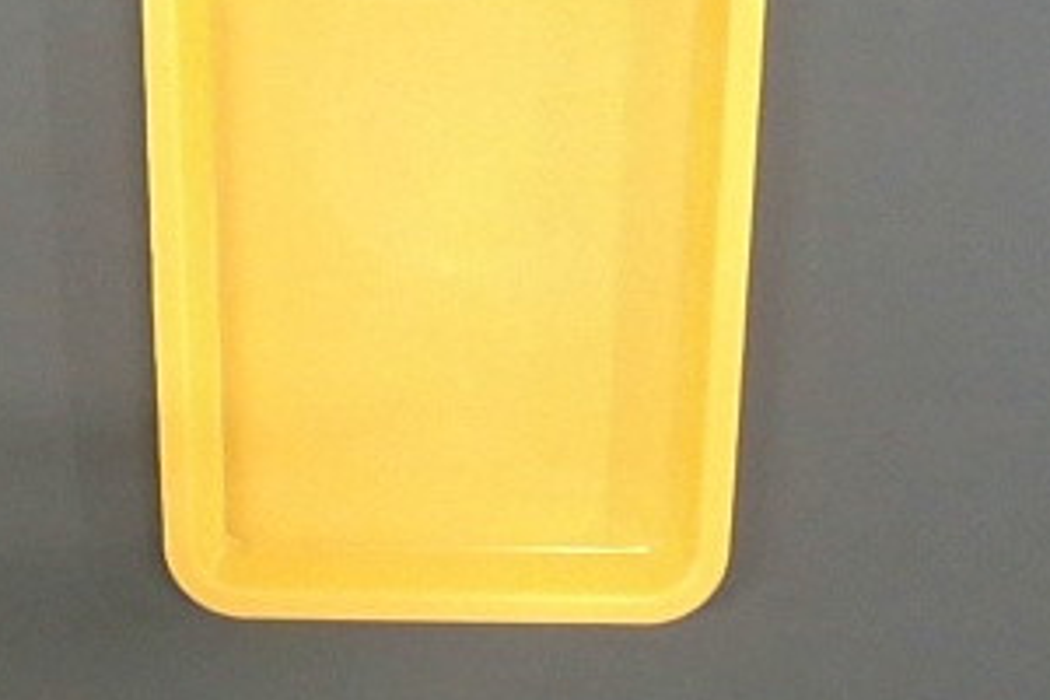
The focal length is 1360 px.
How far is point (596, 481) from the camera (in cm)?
65.2
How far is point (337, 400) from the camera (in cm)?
64.8
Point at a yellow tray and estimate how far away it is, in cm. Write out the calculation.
Position in the image: (453, 145)
Edge pixels: (155, 259), (747, 259)
Apparent size = 747 − 155 = 592 px
Real size ≈ 26.2 cm
Distance from the camera = focal length × real size / apparent size = 1360 × 26.2 / 592 = 60.2 cm
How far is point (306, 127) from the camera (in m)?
0.618
